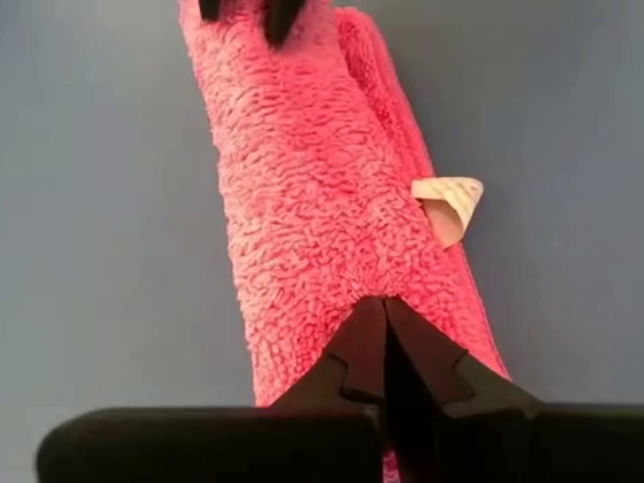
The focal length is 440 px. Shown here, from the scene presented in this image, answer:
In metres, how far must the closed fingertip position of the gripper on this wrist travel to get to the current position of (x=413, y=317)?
0.019

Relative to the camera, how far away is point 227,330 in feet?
0.422

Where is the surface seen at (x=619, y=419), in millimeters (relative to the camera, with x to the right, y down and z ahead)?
(24, 14, 33)

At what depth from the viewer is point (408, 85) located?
139 millimetres

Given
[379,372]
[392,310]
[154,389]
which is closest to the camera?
[379,372]

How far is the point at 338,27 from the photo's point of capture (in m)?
0.134

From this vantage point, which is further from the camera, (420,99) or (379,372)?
(420,99)

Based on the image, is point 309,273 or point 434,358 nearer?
point 434,358

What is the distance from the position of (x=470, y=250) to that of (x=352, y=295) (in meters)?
0.037

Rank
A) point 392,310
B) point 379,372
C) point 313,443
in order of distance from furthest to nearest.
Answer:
point 392,310
point 379,372
point 313,443

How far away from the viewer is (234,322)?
129 mm

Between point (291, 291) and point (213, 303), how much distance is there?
4.2 centimetres

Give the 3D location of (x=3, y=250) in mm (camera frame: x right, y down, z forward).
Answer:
(-126, 3, 173)

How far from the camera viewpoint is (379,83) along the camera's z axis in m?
0.131

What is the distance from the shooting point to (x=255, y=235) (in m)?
0.107

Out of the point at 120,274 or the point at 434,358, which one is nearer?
the point at 434,358

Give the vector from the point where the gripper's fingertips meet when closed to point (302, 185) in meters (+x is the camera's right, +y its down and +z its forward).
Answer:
(-0.019, -0.033, 0.001)

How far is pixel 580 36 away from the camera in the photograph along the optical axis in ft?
0.411

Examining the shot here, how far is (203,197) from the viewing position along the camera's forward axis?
0.492 feet

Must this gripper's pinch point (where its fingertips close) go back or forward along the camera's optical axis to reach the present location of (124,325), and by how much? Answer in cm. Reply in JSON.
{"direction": "forward", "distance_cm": 3.3}

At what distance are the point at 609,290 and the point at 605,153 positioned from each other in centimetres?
3.7

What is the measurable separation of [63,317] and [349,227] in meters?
0.109

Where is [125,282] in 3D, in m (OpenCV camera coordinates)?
(-0.066, 0.014, 0.147)

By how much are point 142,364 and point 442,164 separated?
0.108 metres

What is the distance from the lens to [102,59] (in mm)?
197

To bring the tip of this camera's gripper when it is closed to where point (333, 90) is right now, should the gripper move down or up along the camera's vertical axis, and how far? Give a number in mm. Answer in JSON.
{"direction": "up", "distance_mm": 61}

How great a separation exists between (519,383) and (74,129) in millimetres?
192
